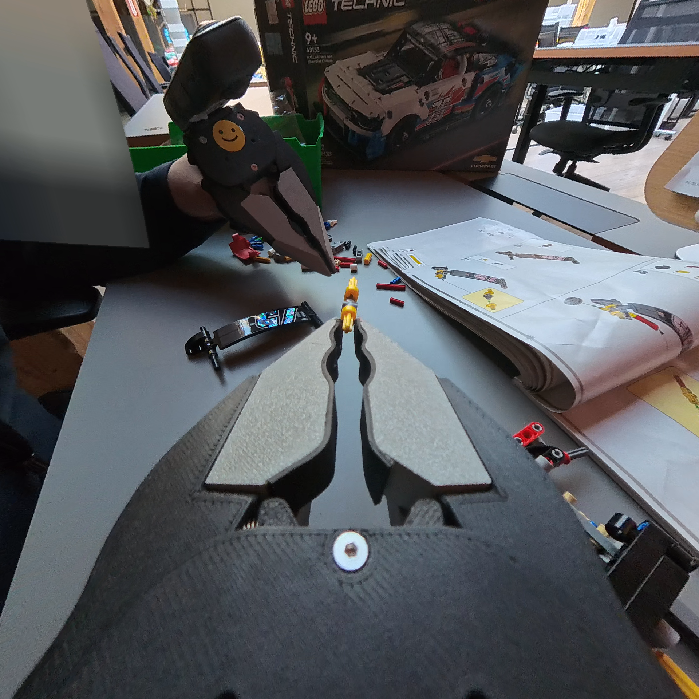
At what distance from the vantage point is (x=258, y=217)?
0.264 m

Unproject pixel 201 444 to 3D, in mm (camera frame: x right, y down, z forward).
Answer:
(-37, 24, 73)

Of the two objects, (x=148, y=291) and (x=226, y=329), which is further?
(x=148, y=291)

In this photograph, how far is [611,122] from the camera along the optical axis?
73.13 inches

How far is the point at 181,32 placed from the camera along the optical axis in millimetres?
2959

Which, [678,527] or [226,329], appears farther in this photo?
[226,329]

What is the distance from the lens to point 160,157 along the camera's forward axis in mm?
398

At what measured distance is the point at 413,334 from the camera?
270 mm

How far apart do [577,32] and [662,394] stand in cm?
539.5

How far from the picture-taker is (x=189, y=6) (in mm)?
3548

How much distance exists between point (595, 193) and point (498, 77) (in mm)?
252

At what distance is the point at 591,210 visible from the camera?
1.459 feet

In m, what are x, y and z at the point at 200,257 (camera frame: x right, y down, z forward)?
(-0.196, -0.121, 0.387)

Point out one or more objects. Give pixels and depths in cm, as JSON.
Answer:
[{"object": "boxed car kit", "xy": [408, 87], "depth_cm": 52.4}, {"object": "green bin", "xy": [306, 147], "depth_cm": 40.5}, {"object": "small yellow-and-grey pin assembly", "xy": [349, 302], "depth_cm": 15.4}, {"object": "grey tabletop", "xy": [151, 378], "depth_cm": 24.4}, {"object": "round yellow smiley sticker", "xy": [228, 135], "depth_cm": 24.9}]

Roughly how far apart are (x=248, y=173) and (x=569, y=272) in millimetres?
307

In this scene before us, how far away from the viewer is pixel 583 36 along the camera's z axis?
318.6 cm

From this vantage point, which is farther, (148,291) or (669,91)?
(669,91)

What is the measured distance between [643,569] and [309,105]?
2.440 ft
